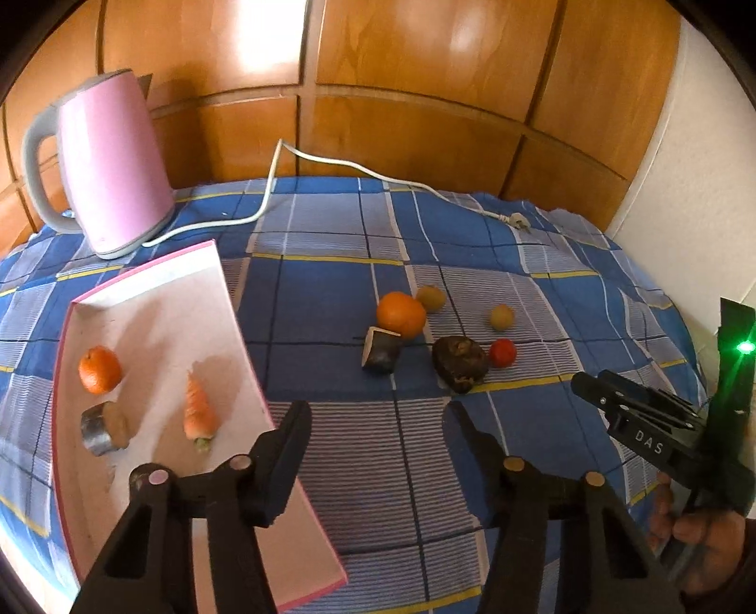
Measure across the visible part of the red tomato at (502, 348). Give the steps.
Actual size ≈ 2.5 cm
Edges: (502, 338), (502, 368)
Size in pixels = 368 - 338 = 30 px
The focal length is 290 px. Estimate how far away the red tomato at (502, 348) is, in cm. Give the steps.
Depth = focal length * actual size / size in pixels = 290 * 2.5 / 30 = 24.2 cm
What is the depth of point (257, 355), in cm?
21.3
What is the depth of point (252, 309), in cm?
24.0
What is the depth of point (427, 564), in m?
0.13
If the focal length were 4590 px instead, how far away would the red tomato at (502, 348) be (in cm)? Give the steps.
Depth = focal length * actual size / size in pixels = 4590 * 2.5 / 30 = 382.5 cm
